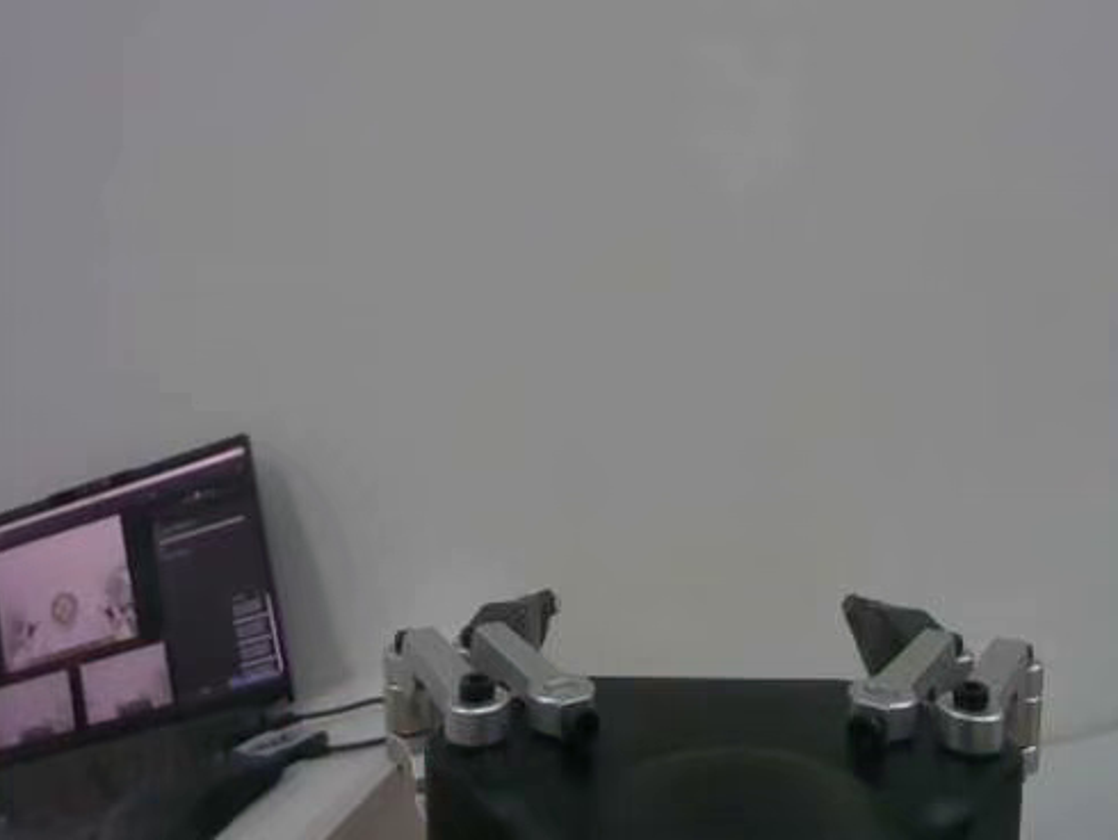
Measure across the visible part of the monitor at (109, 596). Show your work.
Physical size ≈ 22.9 cm
Edges: (82, 488), (143, 729)
Size in the image = √((143 - 82)² + (729 - 488)²) = 249 px
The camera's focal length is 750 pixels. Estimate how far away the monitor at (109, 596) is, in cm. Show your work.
Distance = focal length · physical size / size in the image = 750 · 22.9 / 249 = 69.0 cm
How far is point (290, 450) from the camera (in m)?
0.697
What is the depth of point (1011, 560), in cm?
62.4
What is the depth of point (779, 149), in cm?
63.2
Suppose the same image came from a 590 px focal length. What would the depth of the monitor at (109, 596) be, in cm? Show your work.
Distance = focal length · physical size / size in the image = 590 · 22.9 / 249 = 54.3 cm
